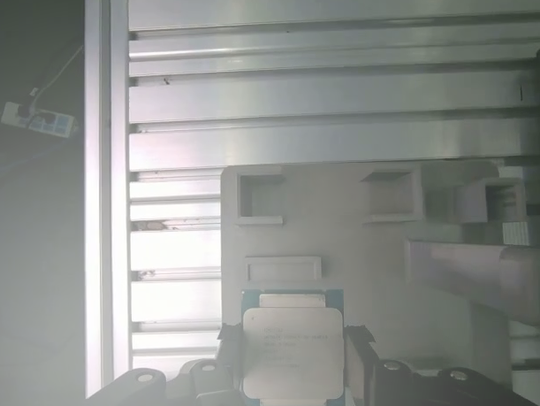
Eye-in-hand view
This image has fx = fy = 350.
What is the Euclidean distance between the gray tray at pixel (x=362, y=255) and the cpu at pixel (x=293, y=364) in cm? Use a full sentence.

The actual distance between the gray tray at pixel (x=362, y=255) and the cpu at pixel (x=293, y=364) is close to 14.1 centimeters.

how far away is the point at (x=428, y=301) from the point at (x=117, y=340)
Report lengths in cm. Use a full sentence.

The distance from the point at (x=117, y=340) to the point at (x=428, y=301) is 24.3 centimeters.

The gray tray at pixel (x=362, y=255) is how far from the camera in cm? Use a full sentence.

From the viewpoint of this photo, the gray tray at pixel (x=362, y=255) is 26.7 centimeters away.

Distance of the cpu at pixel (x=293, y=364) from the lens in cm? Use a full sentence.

Looking through the camera, the cpu at pixel (x=293, y=364) is about 14.2 centimeters away.

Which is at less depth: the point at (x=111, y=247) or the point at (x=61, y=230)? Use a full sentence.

For the point at (x=111, y=247) versus the point at (x=61, y=230), closer to the camera is the point at (x=111, y=247).

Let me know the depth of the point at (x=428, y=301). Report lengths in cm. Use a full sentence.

The range from the camera to the point at (x=428, y=301) is 26.3 centimeters.

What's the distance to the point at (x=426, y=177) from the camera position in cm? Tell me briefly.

The depth at the point at (x=426, y=177) is 27.1 centimeters.

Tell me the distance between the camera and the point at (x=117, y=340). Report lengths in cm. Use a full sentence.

The point at (x=117, y=340) appears at a camera distance of 27.3 centimeters.

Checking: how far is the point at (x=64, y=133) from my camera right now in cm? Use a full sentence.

In camera coordinates, the point at (x=64, y=133) has a depth of 112.2 centimeters.

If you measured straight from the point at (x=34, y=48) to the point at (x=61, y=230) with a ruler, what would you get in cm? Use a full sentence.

As the crow flies, the point at (x=34, y=48) to the point at (x=61, y=230) is 62.6 centimeters.

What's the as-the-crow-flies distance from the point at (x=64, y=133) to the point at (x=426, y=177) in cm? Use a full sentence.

The estimated distance from the point at (x=426, y=177) to the point at (x=64, y=133) is 117.5 centimeters.

